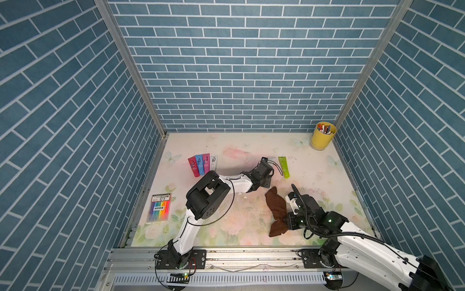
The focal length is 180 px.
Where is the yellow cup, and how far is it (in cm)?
(324, 132), 109.4 cm
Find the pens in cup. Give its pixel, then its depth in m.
(323, 128), 1.089 m
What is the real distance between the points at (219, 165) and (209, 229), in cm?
36.8
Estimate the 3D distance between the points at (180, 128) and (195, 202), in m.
0.82
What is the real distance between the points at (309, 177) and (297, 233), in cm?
32.7
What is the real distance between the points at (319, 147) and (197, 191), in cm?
83.7
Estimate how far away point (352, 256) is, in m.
0.60
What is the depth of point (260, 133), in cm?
126.6
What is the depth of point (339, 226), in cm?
56.7
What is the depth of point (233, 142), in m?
1.18
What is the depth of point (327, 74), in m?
0.95
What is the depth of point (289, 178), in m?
1.00
